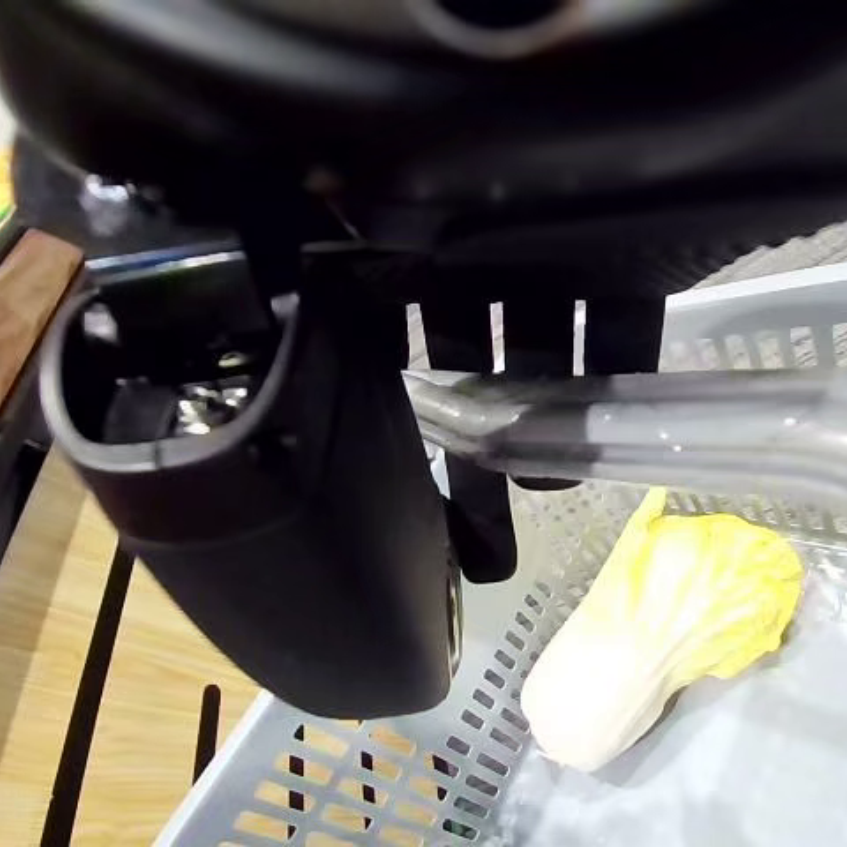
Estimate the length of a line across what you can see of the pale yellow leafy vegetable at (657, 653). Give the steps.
Physical span ≈ 17.1 cm
Opposite edges: (582, 769), (744, 521)
Span in pixels = √((744 - 582)² + (769 - 521)²) = 296 px
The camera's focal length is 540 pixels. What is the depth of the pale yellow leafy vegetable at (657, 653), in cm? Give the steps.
Depth = focal length · physical span / span in pixels = 540 · 17.1 / 296 = 31.2 cm
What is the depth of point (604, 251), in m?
0.061
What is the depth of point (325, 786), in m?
0.247
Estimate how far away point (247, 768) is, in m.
0.226
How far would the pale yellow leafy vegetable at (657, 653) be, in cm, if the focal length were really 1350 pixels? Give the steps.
Depth = focal length · physical span / span in pixels = 1350 · 17.1 / 296 = 78.0 cm
